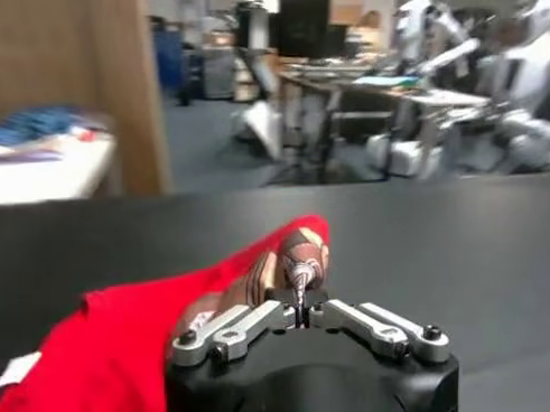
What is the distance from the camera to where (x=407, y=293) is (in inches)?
15.93

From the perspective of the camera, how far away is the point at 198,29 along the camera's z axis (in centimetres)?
662.3

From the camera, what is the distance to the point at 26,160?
0.786 meters

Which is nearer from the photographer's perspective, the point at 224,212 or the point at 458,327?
the point at 458,327

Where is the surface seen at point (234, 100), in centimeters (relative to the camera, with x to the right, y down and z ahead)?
(-63.8, -168.3, 588.5)

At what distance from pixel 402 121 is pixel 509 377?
302.7 cm

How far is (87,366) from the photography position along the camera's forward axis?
0.965 ft

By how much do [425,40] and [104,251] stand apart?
2.849 metres

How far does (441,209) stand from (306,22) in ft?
5.977

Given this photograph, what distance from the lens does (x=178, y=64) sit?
6.387 meters

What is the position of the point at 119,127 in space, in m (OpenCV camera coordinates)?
(-0.489, -0.248, 1.167)

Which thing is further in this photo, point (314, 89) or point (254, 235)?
point (314, 89)

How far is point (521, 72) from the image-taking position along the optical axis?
176.1cm

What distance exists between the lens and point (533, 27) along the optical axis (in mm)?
1655

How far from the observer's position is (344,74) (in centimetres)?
272.6

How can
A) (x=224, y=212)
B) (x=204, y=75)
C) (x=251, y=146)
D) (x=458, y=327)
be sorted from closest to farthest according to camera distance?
(x=458, y=327) → (x=224, y=212) → (x=251, y=146) → (x=204, y=75)

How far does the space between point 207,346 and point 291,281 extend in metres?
0.087

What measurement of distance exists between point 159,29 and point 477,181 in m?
7.040

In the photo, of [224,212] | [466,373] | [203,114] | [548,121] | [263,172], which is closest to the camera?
[466,373]

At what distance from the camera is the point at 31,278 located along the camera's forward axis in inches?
16.63

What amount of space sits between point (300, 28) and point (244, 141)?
70.38 inches

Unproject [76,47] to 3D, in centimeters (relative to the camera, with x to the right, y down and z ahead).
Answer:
(-65.3, -52.2, 122.2)

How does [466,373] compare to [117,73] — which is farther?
[117,73]
